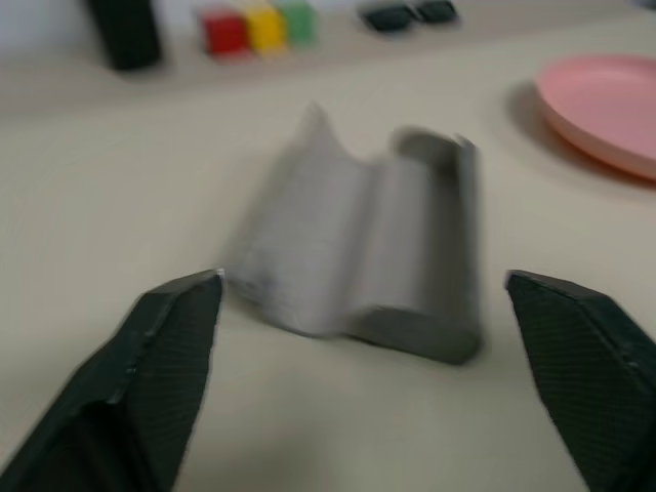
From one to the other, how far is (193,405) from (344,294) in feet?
0.441

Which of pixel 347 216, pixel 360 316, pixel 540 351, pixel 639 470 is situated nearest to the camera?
pixel 639 470

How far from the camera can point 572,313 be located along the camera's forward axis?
0.074 meters

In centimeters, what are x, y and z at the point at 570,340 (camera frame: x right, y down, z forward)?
(4.5, 1.7, 7.5)

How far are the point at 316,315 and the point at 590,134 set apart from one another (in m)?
0.234

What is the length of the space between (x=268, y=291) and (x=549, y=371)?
146mm

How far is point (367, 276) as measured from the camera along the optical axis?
218 mm

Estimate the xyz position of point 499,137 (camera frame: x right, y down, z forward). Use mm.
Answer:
(137, -89, 323)

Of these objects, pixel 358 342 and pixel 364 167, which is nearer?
pixel 358 342

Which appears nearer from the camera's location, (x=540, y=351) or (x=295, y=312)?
(x=540, y=351)

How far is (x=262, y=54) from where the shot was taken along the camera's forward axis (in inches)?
18.45

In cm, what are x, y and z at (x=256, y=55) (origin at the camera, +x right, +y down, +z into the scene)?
(-8.3, -22.4, 46.6)

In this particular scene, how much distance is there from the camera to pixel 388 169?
0.289 metres

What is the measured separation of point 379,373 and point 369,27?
1.621 ft

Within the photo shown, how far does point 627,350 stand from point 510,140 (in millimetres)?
295

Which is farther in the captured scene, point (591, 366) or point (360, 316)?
point (360, 316)

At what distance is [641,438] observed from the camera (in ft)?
0.198

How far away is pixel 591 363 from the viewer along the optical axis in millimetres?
68

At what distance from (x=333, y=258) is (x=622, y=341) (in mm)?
170

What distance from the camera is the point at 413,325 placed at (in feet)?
0.584

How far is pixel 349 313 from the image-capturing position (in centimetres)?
19.7

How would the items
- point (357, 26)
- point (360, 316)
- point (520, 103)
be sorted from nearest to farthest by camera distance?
point (360, 316)
point (520, 103)
point (357, 26)

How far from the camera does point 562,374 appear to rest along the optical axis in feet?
0.255
